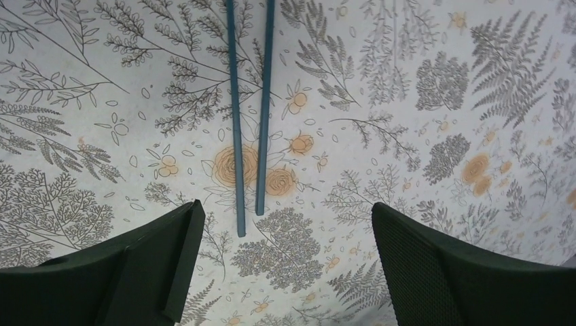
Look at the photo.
Q: farther from camera: the spot at pixel column 390, row 69 or the spot at pixel column 453, row 176?
A: the spot at pixel column 453, row 176
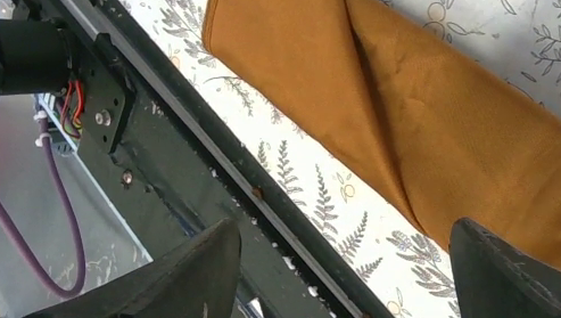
Q: farther from camera: the spot at pixel column 445, row 211 or the spot at pixel column 192, row 22?
A: the spot at pixel column 192, row 22
